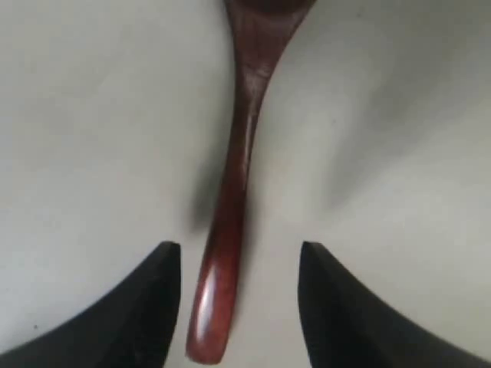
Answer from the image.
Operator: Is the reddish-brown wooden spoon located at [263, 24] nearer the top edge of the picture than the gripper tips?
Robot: yes
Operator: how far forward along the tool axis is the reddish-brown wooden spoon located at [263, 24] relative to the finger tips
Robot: 1.0 inches
